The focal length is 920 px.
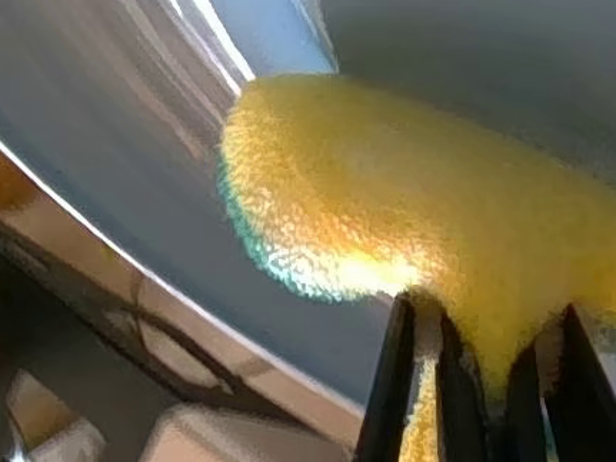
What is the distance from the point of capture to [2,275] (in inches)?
16.99

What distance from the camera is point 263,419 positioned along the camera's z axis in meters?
0.40

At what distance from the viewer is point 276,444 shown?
15.54 inches

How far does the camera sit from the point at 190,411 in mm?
394

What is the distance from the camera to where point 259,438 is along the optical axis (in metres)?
0.39

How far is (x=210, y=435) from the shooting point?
15.37 inches

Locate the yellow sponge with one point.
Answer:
(429, 189)
